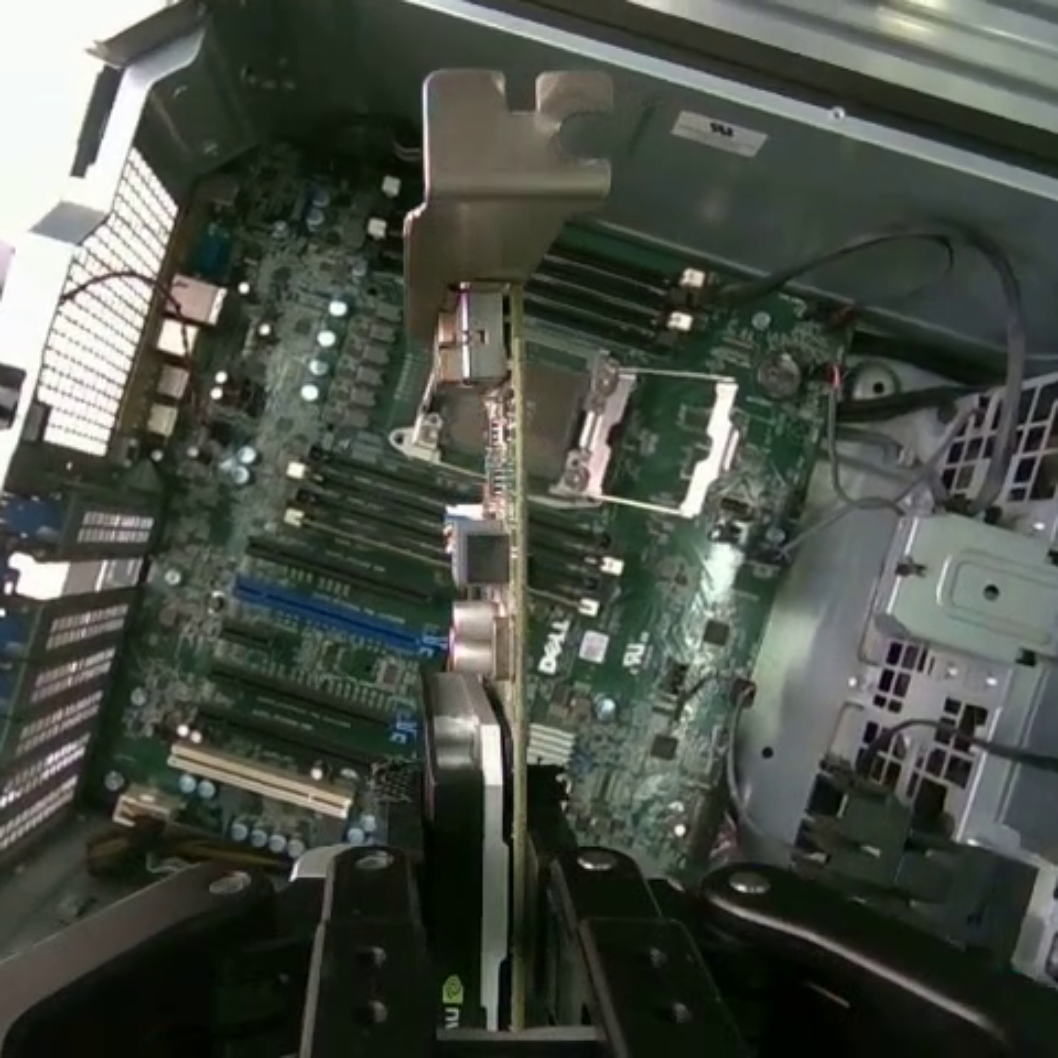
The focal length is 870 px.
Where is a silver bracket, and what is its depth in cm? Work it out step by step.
Location: (977, 589)
Opposite edges: (984, 657), (1018, 533)
Size in the image = √((1018 − 984)² + (657 − 533)²) = 129 px
True size ≈ 4.9 cm
Depth = focal length × true size ÷ size in the image = 870 × 4.9 ÷ 129 = 33.0 cm
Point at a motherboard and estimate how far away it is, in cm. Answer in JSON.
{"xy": [316, 463], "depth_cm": 39.8}
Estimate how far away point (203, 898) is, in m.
0.10
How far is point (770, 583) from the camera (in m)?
0.41
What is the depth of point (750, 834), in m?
0.41
